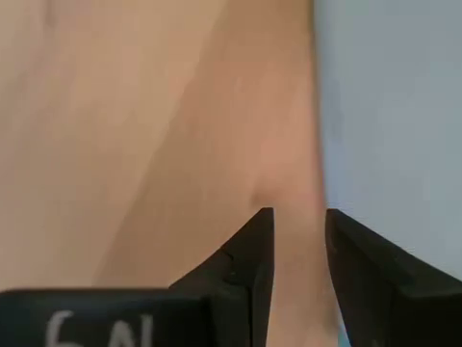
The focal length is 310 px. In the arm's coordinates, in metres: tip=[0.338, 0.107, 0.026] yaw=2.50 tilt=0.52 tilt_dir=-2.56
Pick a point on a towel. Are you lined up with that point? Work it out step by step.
Towel: pixel (449, 135)
Where the gripper would land: (285, 223)
Error right in the image ≈ 0.088 m
Error up in the image ≈ 0.044 m
Image right, in the arm's axes = (cos(yaw), sin(yaw)) = (cos(2.50), sin(2.50)) = (-0.801, 0.598)
Image up, in the arm's axes = (-sin(yaw), cos(yaw)) = (-0.598, -0.801)
Move = error right · image right + error up · image up = 0.088 · (-0.801, 0.598) + 0.044 · (-0.598, -0.801) = (-0.097, 0.017) m
Target = tip + move = (0.338, 0.107) + (-0.097, 0.017) = (0.241, 0.124) m
Distance to move = √((-0.097)² + 0.017²) = 0.098 m
Lined up (within 0.02 m)? 0.098 ≥ 0.02, so no
